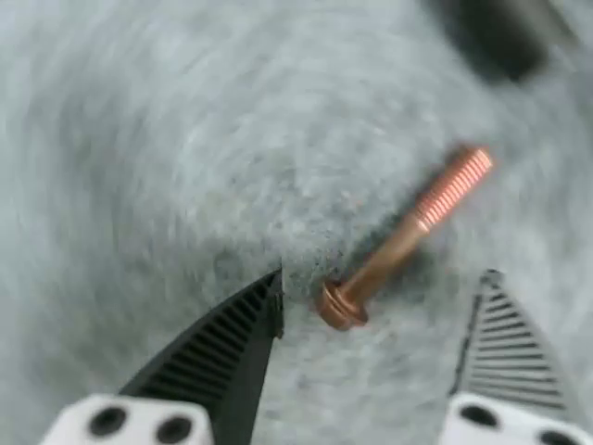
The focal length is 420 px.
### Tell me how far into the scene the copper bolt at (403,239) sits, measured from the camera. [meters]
approximately 0.144 meters

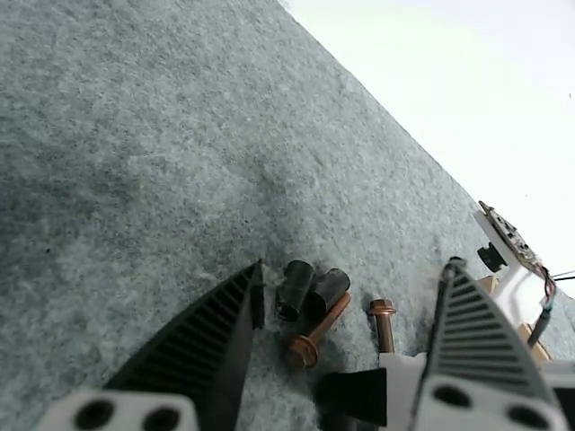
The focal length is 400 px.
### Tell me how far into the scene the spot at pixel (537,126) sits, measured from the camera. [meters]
approximately 0.459 meters

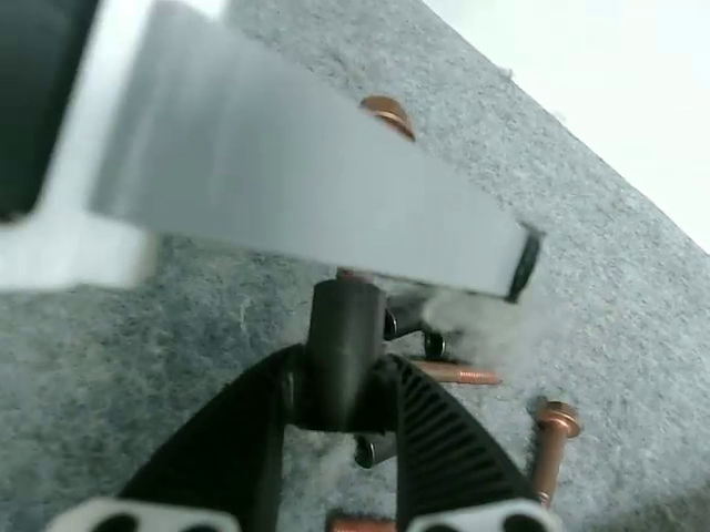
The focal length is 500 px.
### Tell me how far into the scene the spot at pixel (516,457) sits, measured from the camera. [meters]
approximately 0.218 meters

